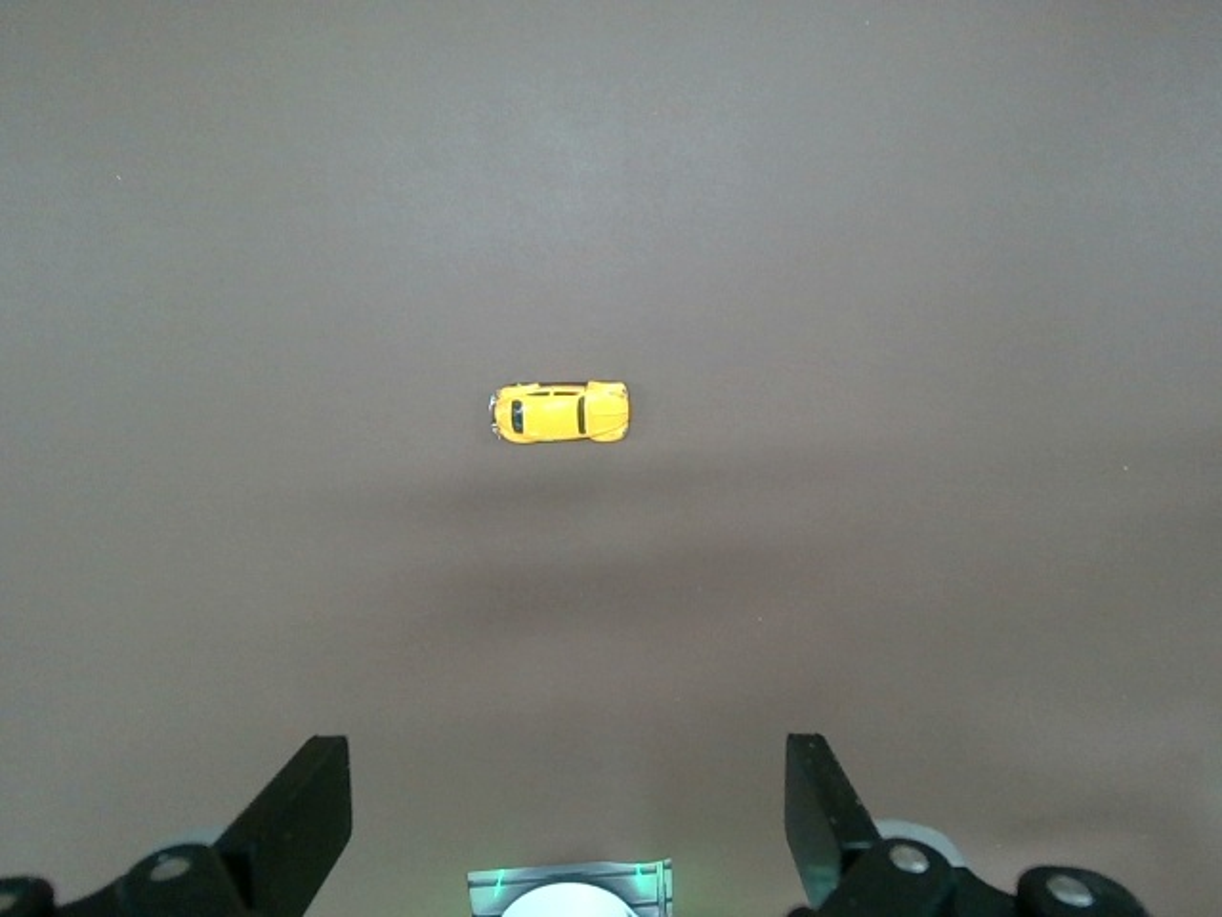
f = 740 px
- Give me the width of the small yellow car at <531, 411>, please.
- About 4.5 centimetres, judging by the image.
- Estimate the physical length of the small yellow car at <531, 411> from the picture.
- around 10.9 centimetres
